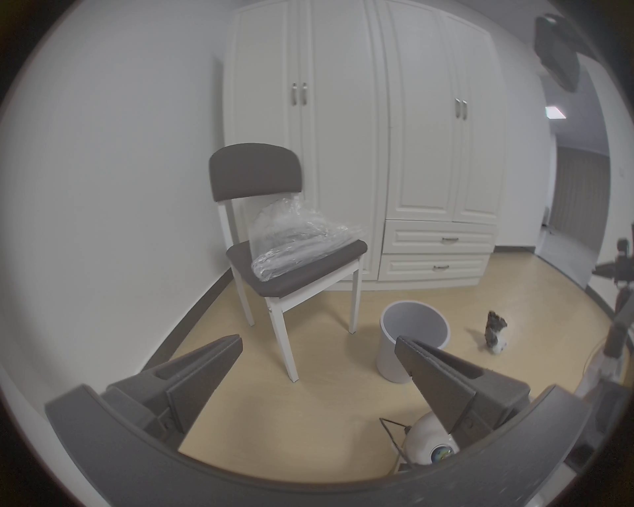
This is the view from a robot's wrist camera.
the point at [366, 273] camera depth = 0.956 m
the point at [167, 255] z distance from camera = 0.634 m
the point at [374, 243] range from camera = 0.873 m
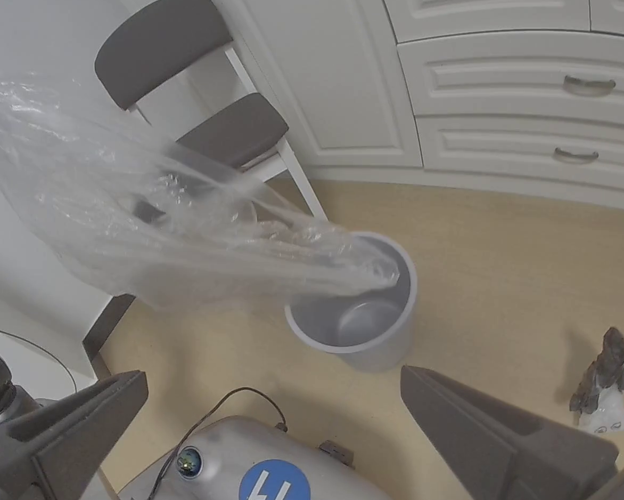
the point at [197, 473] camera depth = 0.312 m
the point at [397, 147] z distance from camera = 0.758 m
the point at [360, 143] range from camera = 0.808 m
